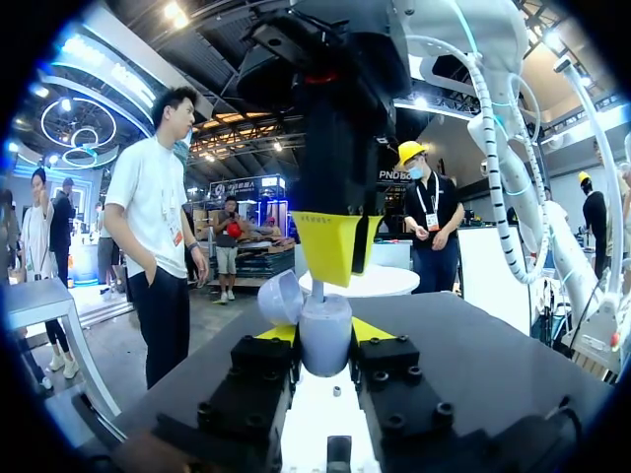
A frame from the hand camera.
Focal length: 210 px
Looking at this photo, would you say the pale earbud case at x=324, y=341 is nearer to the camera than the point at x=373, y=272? Yes.
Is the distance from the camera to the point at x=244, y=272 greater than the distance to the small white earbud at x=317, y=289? Yes.
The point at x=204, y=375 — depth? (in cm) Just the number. 22.5
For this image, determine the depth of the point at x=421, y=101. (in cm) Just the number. 268.0
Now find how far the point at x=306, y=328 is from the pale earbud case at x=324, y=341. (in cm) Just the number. 1.1
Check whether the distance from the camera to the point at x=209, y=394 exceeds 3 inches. Yes.
